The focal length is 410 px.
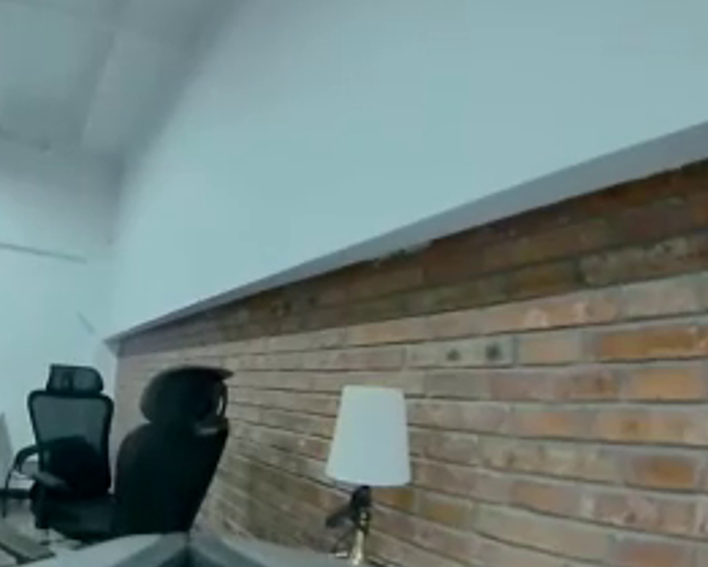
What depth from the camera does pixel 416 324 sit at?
0.912m

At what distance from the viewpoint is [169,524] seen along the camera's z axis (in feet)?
2.908

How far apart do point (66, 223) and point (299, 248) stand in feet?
9.074

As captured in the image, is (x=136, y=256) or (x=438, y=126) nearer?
(x=438, y=126)

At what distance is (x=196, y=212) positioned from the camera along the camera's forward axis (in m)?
1.577

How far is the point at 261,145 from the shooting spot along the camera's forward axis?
1.269 m

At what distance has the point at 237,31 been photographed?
1590mm

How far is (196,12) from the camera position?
1.926m

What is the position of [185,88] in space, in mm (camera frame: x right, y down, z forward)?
(-828, -1088, 2020)

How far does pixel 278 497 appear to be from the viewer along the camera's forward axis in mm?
1075

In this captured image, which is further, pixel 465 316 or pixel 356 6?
pixel 356 6

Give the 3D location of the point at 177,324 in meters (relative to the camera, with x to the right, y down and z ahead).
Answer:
(-0.847, 0.193, 1.880)

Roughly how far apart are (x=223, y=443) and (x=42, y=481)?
0.943m

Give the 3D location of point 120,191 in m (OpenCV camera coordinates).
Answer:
(-1.816, -0.809, 2.941)

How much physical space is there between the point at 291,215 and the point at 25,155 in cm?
300.6

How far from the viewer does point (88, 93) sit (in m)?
2.366

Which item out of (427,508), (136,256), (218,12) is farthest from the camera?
(136,256)

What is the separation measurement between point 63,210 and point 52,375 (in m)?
1.780

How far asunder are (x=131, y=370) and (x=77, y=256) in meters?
1.190

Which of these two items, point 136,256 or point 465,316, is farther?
point 136,256

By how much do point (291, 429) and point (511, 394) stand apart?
61.9cm

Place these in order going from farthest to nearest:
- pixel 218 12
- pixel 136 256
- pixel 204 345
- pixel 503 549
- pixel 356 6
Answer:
1. pixel 136 256
2. pixel 218 12
3. pixel 204 345
4. pixel 356 6
5. pixel 503 549

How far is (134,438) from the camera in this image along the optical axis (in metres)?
0.752
